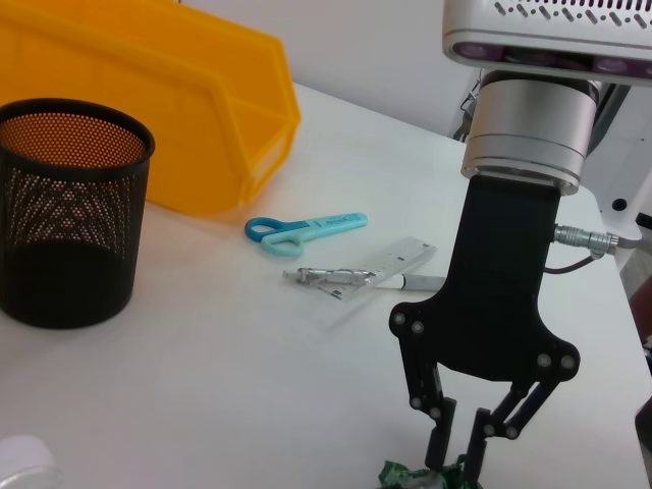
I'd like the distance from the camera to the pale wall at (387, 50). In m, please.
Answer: 0.808 m
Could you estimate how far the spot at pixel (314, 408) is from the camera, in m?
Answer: 0.355 m
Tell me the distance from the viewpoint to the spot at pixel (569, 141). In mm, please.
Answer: 271 mm
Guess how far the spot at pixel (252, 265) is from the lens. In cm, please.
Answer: 45.2 cm
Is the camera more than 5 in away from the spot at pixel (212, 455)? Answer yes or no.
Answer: yes
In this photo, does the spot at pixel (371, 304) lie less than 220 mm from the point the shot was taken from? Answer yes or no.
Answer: no
